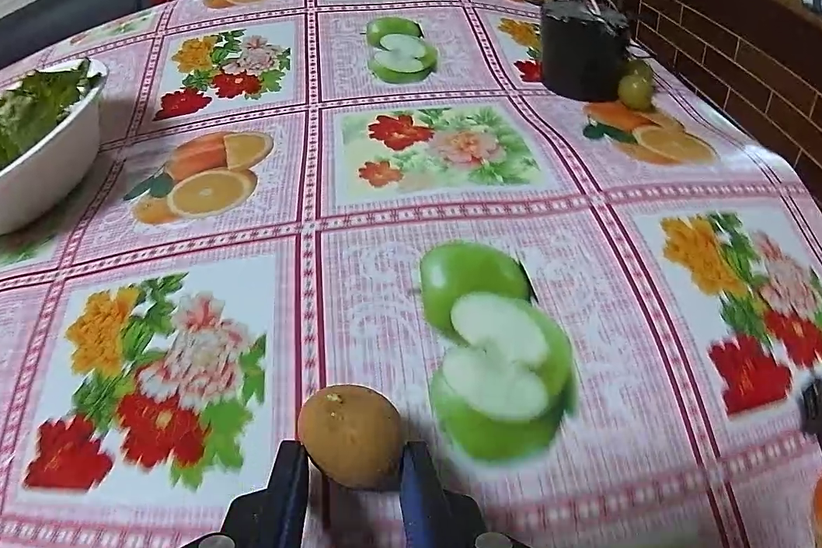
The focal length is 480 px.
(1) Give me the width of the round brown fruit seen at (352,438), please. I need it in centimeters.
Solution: 2.6 cm
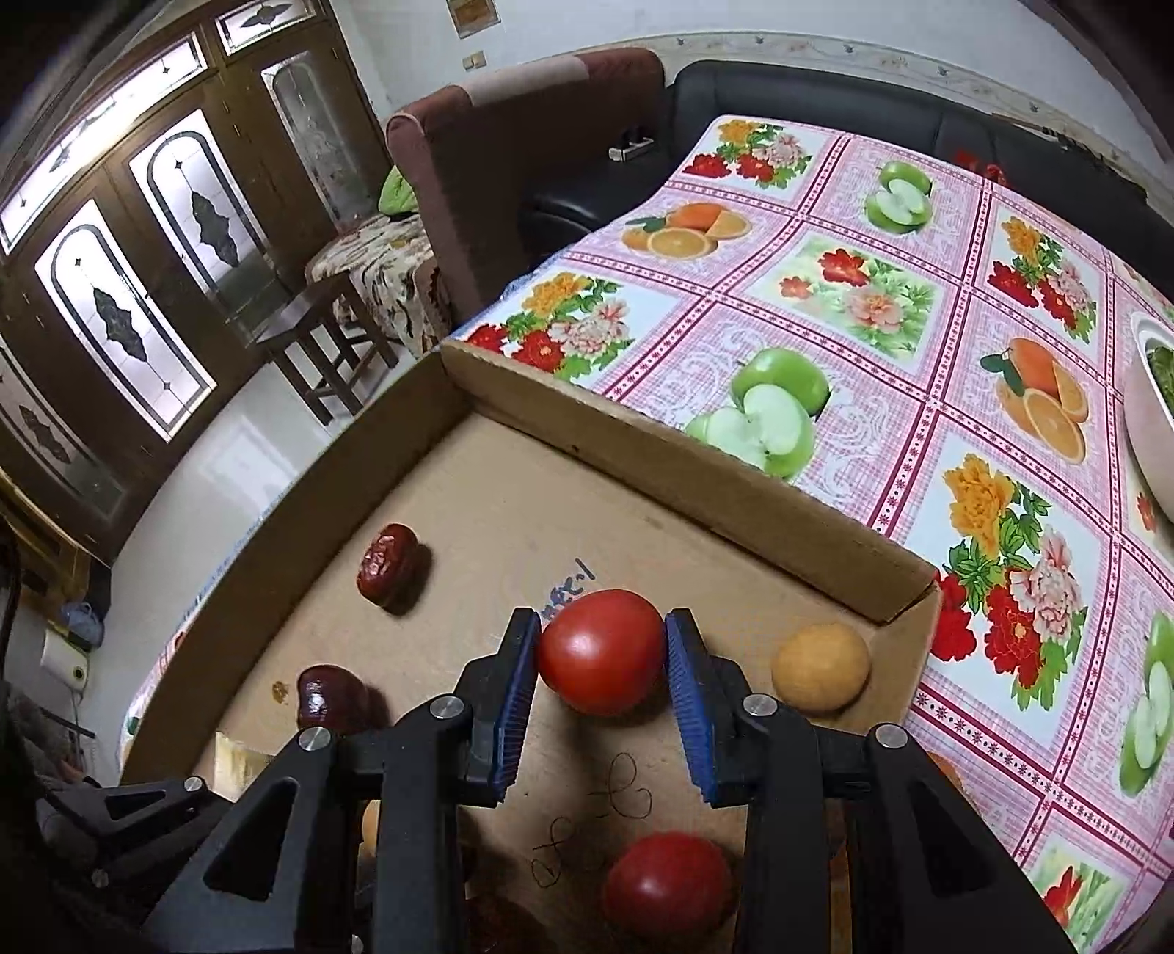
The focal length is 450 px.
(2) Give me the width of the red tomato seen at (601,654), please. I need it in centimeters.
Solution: 3.1 cm
